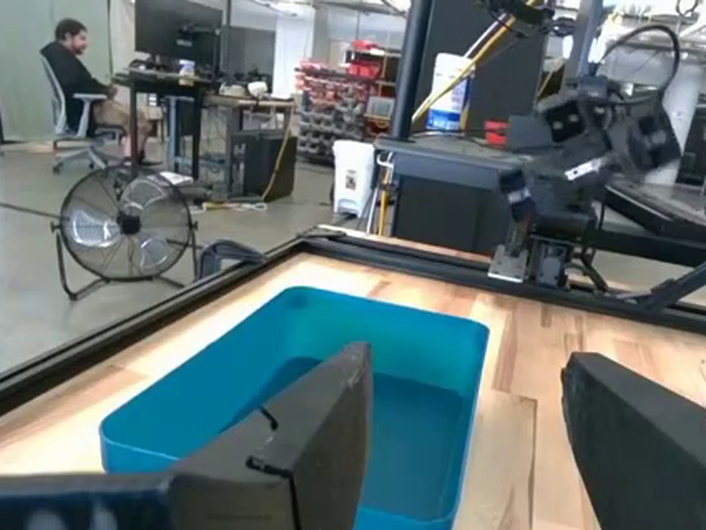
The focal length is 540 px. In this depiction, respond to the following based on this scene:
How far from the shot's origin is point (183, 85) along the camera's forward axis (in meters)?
3.10

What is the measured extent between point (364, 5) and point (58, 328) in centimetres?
314.7

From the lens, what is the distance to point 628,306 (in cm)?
64.3

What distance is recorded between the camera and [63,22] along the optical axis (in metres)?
3.72

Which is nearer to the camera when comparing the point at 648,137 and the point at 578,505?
the point at 578,505

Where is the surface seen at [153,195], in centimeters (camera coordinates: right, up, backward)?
(-81.9, 28.9, -237.0)

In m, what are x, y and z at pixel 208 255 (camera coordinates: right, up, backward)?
(-0.168, 0.011, -0.664)

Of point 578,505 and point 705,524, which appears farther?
point 578,505

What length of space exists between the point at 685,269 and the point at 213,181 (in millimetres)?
3165

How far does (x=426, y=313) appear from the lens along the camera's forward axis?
0.46 m

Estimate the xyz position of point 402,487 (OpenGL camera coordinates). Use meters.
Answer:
(0.034, -0.147, -0.351)

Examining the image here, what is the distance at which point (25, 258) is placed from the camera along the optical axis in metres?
2.44

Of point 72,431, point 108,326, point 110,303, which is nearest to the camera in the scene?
point 72,431

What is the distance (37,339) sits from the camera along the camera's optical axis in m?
1.87

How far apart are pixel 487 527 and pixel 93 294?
2.16 m

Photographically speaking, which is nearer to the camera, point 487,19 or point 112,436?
point 112,436

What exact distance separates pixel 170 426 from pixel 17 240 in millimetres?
2693

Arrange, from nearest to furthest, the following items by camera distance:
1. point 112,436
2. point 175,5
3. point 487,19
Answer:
point 112,436 → point 487,19 → point 175,5

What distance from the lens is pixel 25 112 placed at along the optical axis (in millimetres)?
3973

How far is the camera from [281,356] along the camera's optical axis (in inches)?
18.13

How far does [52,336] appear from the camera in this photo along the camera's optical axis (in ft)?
6.18

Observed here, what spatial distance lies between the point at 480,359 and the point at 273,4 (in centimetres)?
422.0

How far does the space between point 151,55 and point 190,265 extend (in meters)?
1.18
